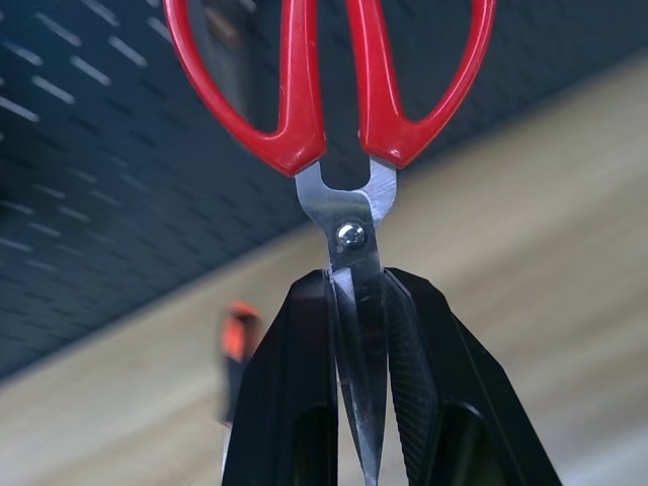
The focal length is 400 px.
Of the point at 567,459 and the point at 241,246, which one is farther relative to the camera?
the point at 241,246

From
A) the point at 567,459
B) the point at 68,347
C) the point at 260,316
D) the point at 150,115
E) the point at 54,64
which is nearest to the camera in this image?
the point at 567,459

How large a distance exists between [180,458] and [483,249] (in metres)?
0.233

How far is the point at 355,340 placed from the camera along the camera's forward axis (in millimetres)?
92

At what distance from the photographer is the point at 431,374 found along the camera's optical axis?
0.064m

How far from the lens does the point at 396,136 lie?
9.1 cm

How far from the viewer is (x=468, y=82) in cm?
9.1

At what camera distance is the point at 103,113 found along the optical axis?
0.234 meters

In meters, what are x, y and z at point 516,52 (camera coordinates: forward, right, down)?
(0.305, 0.149, -0.150)

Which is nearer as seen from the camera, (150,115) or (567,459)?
(567,459)

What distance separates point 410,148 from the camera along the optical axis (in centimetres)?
9.2

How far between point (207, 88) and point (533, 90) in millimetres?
332

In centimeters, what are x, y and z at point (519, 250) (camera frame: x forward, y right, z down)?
(25.2, 12.4, 0.4)

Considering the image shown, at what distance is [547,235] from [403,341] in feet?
0.714

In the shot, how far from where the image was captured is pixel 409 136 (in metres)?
0.091

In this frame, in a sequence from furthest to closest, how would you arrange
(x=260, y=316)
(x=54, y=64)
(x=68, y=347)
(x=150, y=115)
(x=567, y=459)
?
(x=68, y=347)
(x=260, y=316)
(x=150, y=115)
(x=54, y=64)
(x=567, y=459)

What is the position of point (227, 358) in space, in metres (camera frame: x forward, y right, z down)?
(0.266, -0.064, 0.076)

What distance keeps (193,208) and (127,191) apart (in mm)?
48

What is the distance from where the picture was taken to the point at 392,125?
3.56 inches

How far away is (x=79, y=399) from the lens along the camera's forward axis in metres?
0.296

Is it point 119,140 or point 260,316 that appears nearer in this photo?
point 119,140

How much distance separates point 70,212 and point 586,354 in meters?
0.327

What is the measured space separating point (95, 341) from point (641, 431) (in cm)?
36.1
